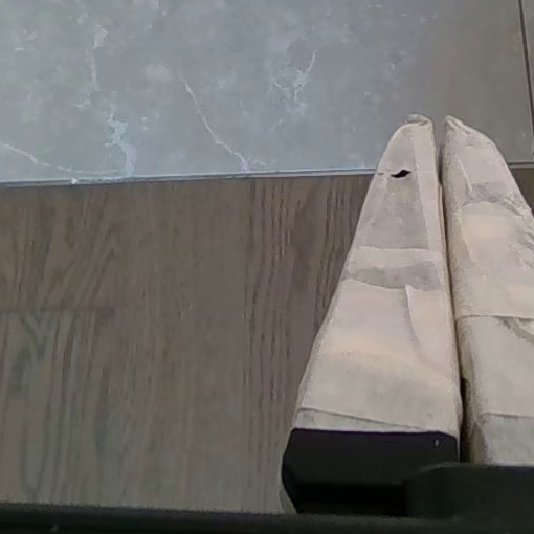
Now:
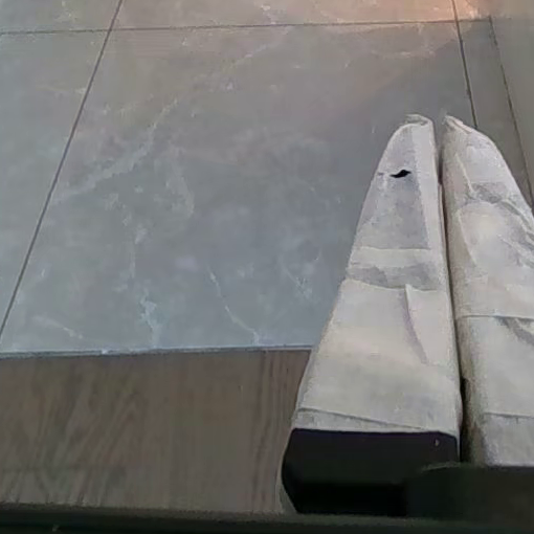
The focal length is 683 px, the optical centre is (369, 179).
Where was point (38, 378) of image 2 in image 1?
[5, 212]
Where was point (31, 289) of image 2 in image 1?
out of view
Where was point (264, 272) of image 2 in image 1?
[249, 83]
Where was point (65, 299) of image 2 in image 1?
[22, 120]
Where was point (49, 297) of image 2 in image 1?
[3, 117]
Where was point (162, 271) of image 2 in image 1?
[130, 83]
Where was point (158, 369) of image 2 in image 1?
[137, 200]
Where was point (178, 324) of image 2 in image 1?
[154, 147]
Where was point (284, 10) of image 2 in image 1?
out of view
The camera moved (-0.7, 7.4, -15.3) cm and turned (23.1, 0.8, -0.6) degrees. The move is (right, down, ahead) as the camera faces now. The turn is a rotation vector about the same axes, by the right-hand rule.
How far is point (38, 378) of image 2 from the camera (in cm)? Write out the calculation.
In image 1: (5, 212)
Lens distortion: small
Without the rotation = (5, 212) rotated by (-23.1, -0.8, 0.6) degrees = (-50, 507)
Shift in y = 507 − 378 = 129 px
Pixels from centre = 507 − 179 = 328 px
Depth = (focal length × move down − pixels from centre × move ahead) / shift = (683 × 7.4 − 328 × (-15.3)) / 129 = (5054.2 − (-5018.4)) / 129 = 10072.6 / 129 = 78.1 cm
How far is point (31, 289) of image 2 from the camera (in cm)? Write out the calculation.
In image 1: out of view, so can't triangulate
Depth ≈ 86.5 cm
